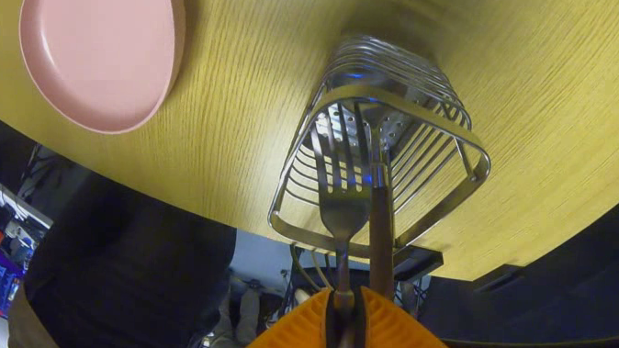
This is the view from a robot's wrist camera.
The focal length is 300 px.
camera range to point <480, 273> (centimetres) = 36.1
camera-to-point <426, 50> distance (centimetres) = 16.0
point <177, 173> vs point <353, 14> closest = point <353, 14>
